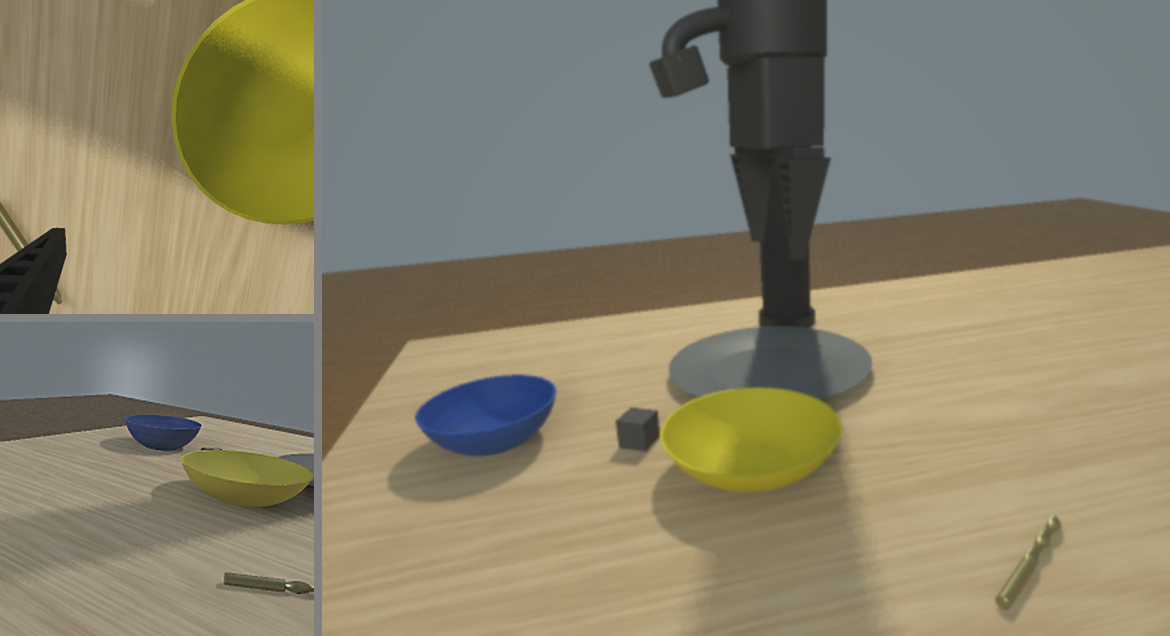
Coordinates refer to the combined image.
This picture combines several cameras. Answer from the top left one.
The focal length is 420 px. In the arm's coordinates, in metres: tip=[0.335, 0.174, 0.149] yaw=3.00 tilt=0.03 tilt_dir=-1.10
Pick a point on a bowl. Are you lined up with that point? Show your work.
Bowl: pixel (293, 104)
Going straight down, the gripper lands at: (177, 109)
Offset right in the picture ~ 0.091 m
Offset up in the picture ~ -0.002 m
Picture right, in the arm's axes = (cos(yaw), sin(yaw)) = (cos(3.00), sin(3.00)) = (-0.990, 0.141)
Picture up, in the arm's axes = (-sin(yaw), cos(yaw)) = (-0.141, -0.990)
Move = offset right * picture right + offset up * picture up = 0.091 * (-0.990, 0.141) + (-0.002) * (-0.141, -0.990) = (-0.090, 0.015) m
New position = tip + move = (0.335, 0.174) + (-0.090, 0.015) = (0.245, 0.189) m
Distance to move = sqrt((-0.090)**2 + 0.015**2) = 0.091 m
Lined up (within 0.02 m)? 0.091 >= 0.02, so no
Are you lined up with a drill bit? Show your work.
Drill bit: pixel (12, 231)
Going straight down, the gripper lands at: (177, 109)
Offset right in the picture ~ -0.137 m
Offset up in the picture ~ -0.115 m
Picture right, in the arm's axes = (cos(yaw), sin(yaw)) = (cos(3.00), sin(3.00)) = (-0.990, 0.141)
Picture up, in the arm's axes = (-sin(yaw), cos(yaw)) = (-0.141, -0.990)
Move = offset right * picture right + offset up * picture up = -0.137 * (-0.990, 0.141) + (-0.115) * (-0.141, -0.990) = (0.152, 0.095) m
New position = tip + move = (0.335, 0.174) + (0.152, 0.095) = (0.487, 0.269) m
Distance to move = sqrt(0.152**2 + 0.095**2) = 0.179 m
Lined up (within 0.02 m)? 0.179 >= 0.02, so no
